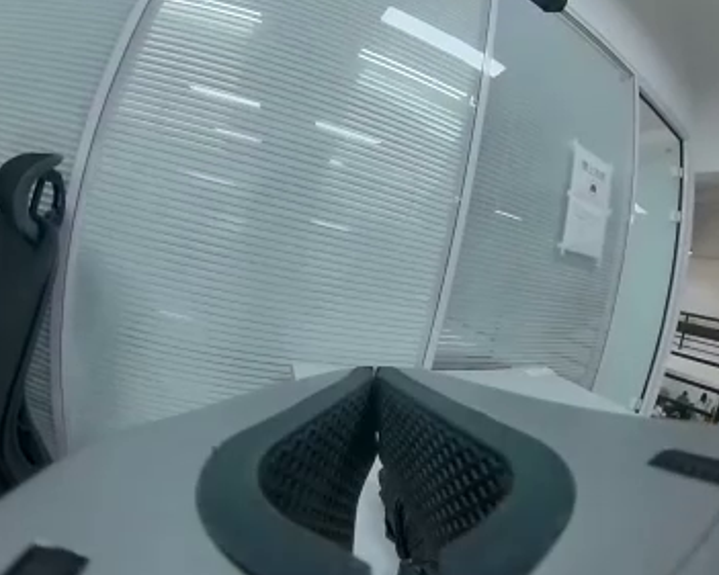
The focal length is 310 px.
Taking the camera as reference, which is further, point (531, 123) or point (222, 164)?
point (531, 123)

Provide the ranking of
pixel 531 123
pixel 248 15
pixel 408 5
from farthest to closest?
1. pixel 531 123
2. pixel 408 5
3. pixel 248 15

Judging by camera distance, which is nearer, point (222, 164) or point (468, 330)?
point (222, 164)

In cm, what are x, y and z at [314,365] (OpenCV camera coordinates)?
(-11.3, 19.7, 78.9)

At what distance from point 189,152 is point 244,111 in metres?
0.155

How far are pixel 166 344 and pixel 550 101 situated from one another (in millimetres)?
1319

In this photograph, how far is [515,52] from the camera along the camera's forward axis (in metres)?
0.711

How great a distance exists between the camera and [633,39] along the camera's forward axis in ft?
2.845

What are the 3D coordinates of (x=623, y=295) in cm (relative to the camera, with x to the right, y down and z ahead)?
(116.8, 9.4, 113.1)

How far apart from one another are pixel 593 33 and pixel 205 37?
1413 mm

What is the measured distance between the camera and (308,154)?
657 mm

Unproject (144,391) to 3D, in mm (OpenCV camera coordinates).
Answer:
(-524, 277, 694)

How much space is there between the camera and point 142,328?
0.663 m

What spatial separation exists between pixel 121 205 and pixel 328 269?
1.635 ft

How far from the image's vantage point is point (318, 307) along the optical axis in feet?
2.471

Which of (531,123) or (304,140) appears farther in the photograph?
(531,123)

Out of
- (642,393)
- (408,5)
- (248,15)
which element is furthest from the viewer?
(642,393)

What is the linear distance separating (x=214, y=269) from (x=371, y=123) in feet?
1.659

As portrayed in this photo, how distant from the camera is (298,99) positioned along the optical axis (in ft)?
2.024

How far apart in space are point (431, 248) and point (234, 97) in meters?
0.608

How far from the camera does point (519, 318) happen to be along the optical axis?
92.4cm

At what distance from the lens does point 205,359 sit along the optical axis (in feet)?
2.350

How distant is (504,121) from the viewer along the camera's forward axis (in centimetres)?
75.4
